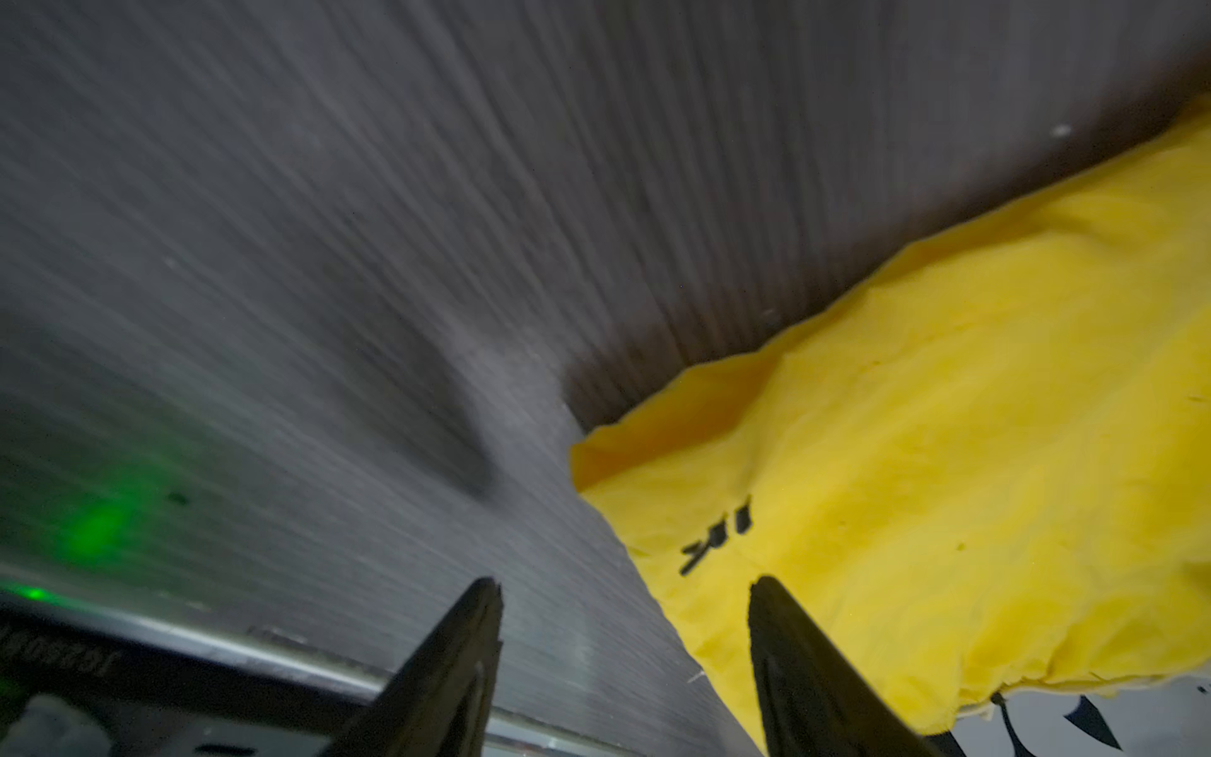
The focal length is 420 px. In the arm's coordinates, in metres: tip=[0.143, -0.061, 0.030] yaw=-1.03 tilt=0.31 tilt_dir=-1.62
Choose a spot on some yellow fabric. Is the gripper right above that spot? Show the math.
Yellow fabric: pixel (960, 440)
Where the gripper would land: (588, 506)
Error right in the image ≈ 0.112 m
Error up in the image ≈ 0.005 m
Image right, in the arm's axes = (cos(yaw), sin(yaw)) = (cos(-1.03), sin(-1.03)) = (0.515, -0.857)
Image up, in the arm's axes = (-sin(yaw), cos(yaw)) = (0.857, 0.515)
Move = error right · image right + error up · image up = 0.112 · (0.515, -0.857) + 0.005 · (0.857, 0.515) = (0.062, -0.093) m
New position = tip + move = (0.143, -0.061) + (0.062, -0.093) = (0.205, -0.154) m
Length of the move = √(0.062² + (-0.093)²) = 0.112 m
Lined up (within 0.02 m)? 0.112 ≥ 0.02, so no
